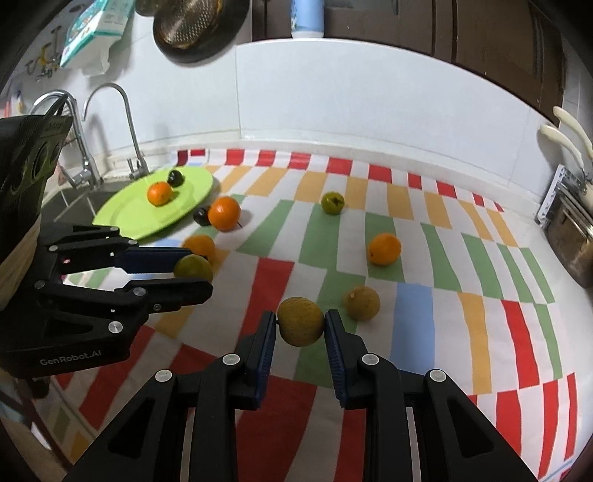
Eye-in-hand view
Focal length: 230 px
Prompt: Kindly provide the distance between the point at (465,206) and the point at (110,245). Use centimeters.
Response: 47.5 cm

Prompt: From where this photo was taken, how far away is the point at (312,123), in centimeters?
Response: 37.1 cm

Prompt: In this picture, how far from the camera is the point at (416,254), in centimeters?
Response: 23.4 cm

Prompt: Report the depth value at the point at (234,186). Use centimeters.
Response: 34.2 cm

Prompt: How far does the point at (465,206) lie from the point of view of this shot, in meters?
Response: 0.322 m

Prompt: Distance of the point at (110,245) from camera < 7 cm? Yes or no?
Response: no

